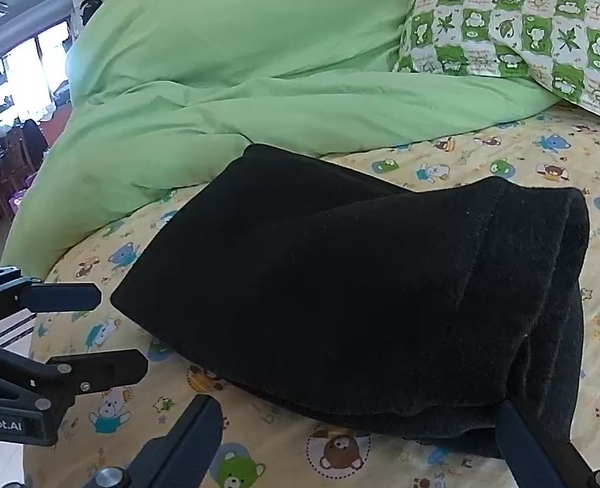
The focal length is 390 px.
Give me the depth of point (41, 319).
A: 15.9 cm
B: 30.3 cm
B
Out of point (289, 422) and point (388, 334), which is closer in?
A: point (289, 422)
B: point (388, 334)
B
For this image, is the camera closer to point (75, 114) or not, when compared with point (434, 234)?
A: No
B: Yes
A
I need to know which is nearer the camera, point (65, 109) or point (504, 186).
A: point (504, 186)
B: point (65, 109)
A
How long would a straight line from point (75, 114) to point (504, 186) be?
A: 14.5 cm
B: 24.3 cm
C: 68.1 cm
D: 40.7 cm
C
